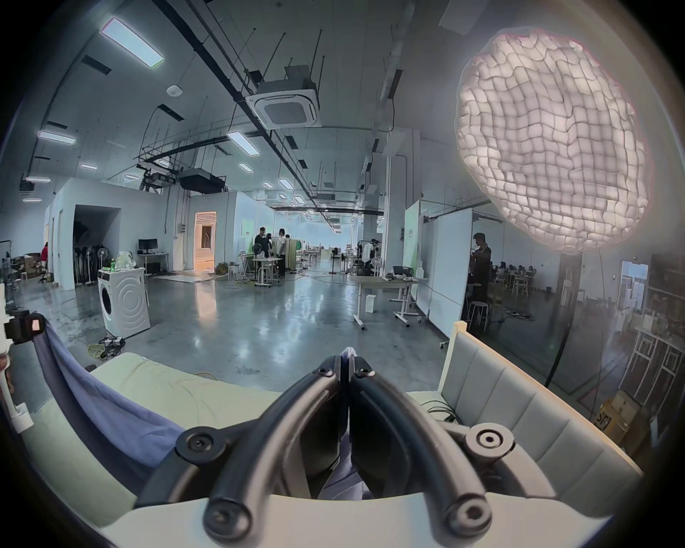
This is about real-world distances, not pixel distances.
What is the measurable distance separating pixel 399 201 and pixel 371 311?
138.94 inches

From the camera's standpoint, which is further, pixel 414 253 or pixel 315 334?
pixel 414 253

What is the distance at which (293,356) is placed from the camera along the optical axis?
207.6 centimetres

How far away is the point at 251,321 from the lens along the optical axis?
9.623 feet

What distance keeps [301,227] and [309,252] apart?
92.7 centimetres

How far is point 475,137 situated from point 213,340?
298.8 centimetres

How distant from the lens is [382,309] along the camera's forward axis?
13.013ft

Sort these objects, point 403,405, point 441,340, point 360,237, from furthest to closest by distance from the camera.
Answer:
point 360,237 → point 441,340 → point 403,405

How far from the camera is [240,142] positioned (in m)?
3.449

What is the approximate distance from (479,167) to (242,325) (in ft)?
10.444

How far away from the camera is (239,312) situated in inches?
126.87

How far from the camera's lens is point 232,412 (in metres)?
0.654

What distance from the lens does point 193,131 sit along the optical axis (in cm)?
401.8

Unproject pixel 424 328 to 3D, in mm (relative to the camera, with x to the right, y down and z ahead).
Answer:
(1313, 870, 3016)

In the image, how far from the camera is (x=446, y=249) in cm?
279.9

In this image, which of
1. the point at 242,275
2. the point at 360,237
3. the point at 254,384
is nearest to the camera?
the point at 254,384

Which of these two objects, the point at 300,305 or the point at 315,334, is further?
the point at 300,305

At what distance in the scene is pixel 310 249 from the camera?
6.615m

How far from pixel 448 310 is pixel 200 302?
4469 millimetres

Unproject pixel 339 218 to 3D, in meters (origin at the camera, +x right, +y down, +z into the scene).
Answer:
(-0.112, -1.891, 6.755)

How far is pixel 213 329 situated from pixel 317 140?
6.591 meters

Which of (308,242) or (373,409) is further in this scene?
(308,242)

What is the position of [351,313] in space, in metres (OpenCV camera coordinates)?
(0.172, 0.711, 3.624)
